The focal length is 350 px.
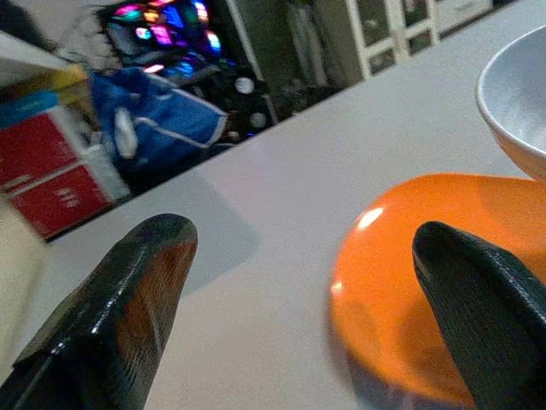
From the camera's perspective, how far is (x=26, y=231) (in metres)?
0.661

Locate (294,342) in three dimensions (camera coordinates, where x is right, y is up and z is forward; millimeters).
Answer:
(13, -103, 258)

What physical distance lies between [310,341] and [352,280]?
0.057m

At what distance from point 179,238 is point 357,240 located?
24.3cm

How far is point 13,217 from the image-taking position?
644mm

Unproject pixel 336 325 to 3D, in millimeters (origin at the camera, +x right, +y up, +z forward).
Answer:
(44, -89, 256)

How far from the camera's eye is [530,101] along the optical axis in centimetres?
22.0

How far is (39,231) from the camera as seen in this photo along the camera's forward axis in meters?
0.695

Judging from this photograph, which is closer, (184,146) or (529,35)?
(529,35)

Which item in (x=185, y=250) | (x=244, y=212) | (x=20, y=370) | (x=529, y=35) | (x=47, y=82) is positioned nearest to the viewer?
(x=20, y=370)

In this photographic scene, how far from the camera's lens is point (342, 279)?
27.7 cm

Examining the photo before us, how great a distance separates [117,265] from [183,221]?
0.086ft

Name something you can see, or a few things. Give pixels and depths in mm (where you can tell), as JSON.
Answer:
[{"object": "plate", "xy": [409, 281]}, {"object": "bowl", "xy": [516, 95], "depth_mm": 217}]

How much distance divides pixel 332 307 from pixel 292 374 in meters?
0.060

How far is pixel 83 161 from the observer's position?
27.58 inches

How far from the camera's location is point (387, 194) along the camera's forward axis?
1.146 feet

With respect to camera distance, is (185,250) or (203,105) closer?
(185,250)

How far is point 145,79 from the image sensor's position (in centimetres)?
81.8
